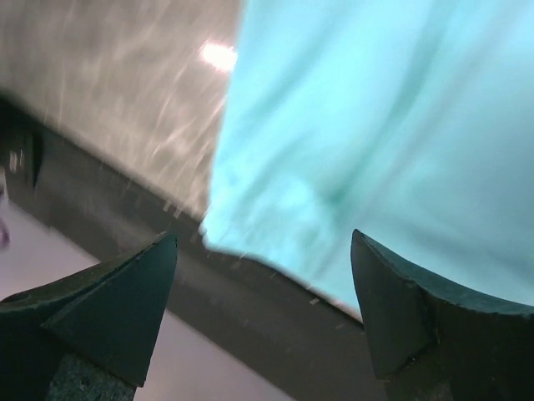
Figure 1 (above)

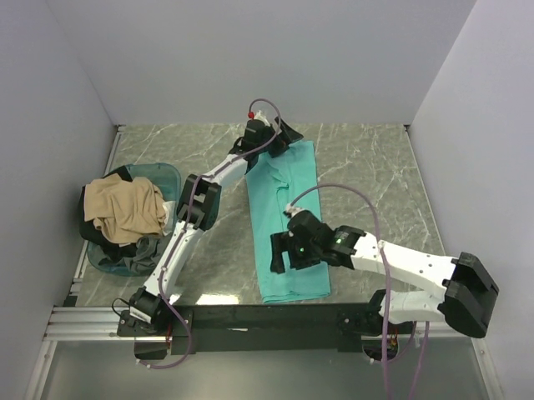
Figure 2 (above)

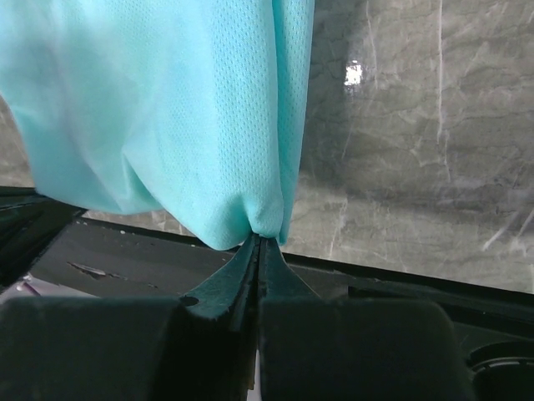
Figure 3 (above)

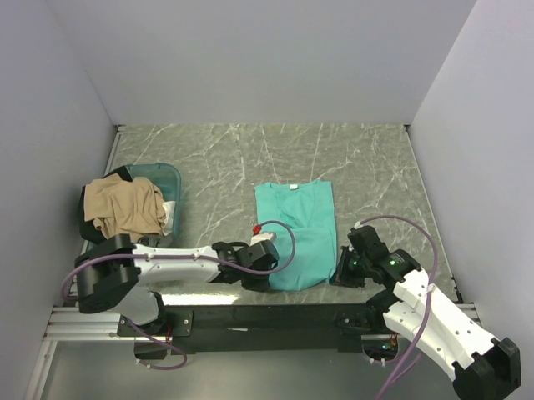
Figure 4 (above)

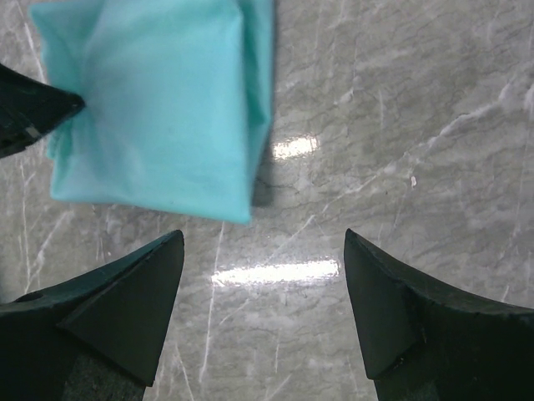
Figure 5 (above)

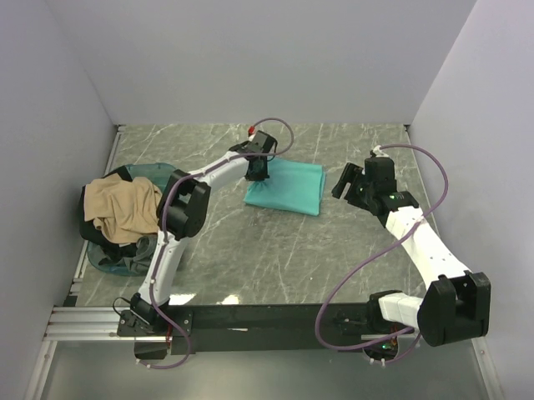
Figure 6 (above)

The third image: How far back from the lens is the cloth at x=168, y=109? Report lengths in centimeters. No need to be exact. Approx. 16 cm.
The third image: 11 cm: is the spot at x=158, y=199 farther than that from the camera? Yes.
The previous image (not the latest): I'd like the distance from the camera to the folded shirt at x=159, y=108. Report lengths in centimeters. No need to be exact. Approx. 29 cm.
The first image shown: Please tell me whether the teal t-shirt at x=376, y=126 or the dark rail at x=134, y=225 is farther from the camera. The dark rail.
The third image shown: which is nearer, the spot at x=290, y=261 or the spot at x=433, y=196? The spot at x=433, y=196.
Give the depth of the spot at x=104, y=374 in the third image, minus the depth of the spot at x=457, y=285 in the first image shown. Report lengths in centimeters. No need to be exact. -6 cm.
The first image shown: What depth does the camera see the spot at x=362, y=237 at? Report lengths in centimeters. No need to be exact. Approx. 13 cm.
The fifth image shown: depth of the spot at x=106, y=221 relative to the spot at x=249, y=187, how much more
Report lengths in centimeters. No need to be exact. Approx. 10 cm.
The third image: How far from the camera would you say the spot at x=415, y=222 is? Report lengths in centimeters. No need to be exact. Approx. 16 cm.
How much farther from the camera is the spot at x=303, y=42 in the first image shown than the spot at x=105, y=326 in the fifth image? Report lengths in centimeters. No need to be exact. 10 cm.
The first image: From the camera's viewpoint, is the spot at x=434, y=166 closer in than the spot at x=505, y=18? No.
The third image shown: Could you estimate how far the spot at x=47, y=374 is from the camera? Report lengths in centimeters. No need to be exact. Approx. 3 cm.
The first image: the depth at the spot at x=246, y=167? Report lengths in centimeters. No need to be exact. Approx. 22 cm.
